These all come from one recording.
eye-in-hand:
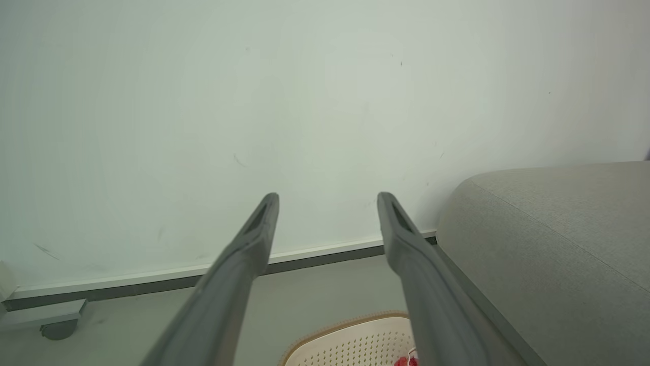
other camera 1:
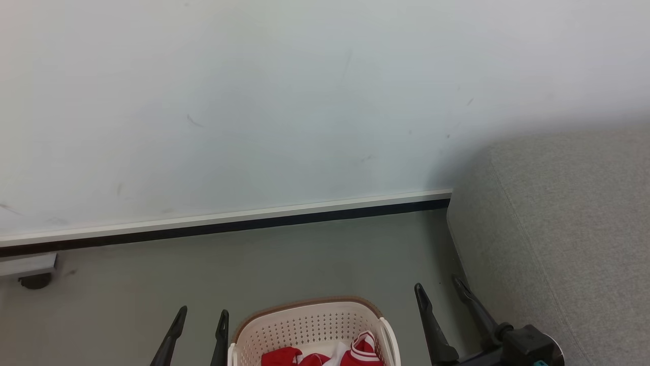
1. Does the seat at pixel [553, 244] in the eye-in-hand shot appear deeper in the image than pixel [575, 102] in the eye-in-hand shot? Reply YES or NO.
NO
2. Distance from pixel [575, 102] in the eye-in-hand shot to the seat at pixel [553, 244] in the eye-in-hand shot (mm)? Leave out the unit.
684
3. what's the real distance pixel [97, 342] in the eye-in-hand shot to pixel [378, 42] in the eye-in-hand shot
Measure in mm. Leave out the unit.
910
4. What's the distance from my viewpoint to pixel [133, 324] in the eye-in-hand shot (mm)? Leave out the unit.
570
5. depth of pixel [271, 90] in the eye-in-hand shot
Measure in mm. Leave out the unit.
527
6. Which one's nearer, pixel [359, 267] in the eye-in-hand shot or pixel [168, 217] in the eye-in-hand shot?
pixel [168, 217] in the eye-in-hand shot
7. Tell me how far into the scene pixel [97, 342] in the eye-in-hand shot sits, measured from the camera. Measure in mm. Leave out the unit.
523
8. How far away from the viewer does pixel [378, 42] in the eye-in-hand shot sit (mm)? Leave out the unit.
551
